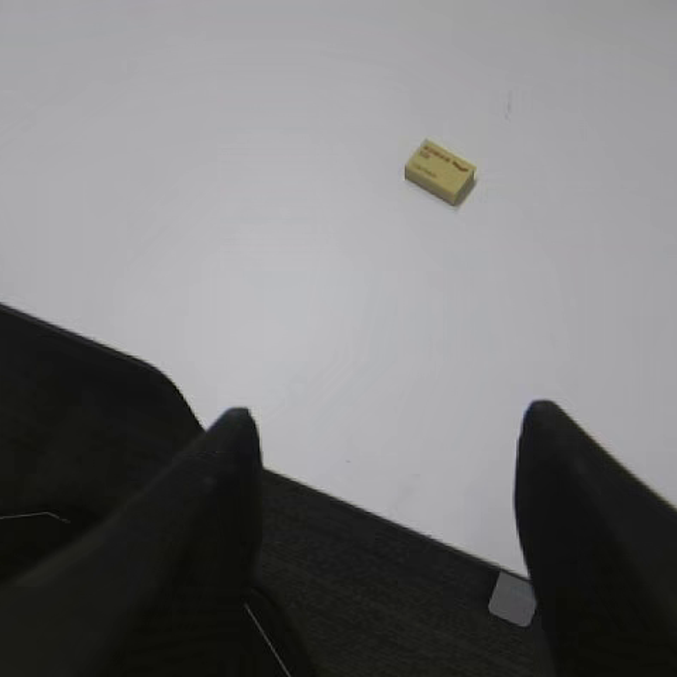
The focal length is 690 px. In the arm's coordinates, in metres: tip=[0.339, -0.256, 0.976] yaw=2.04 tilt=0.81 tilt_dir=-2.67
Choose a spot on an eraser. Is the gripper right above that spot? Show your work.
Eraser: pixel (436, 169)
Going straight down, the gripper lands at: (385, 579)
Gap right in the image ≈ 0.026 m
Gap up in the image ≈ 0.182 m
Image right, in the arm's axes = (cos(yaw), sin(yaw)) = (cos(2.04), sin(2.04)) = (-0.452, 0.892)
Image up, in the arm's axes = (-sin(yaw), cos(yaw)) = (-0.892, -0.452)
Move = gap right * image right + gap up * image up = 0.026 * (-0.452, 0.892) + 0.182 * (-0.892, -0.452) = (-0.174, -0.059) m
New position = tip + move = (0.339, -0.256) + (-0.174, -0.059) = (0.165, -0.315) m
Distance to move = sqrt((-0.174)^2 + (-0.059)^2) = 0.184 m
Lined up (within 0.02 m)? 0.184 >= 0.02, so no
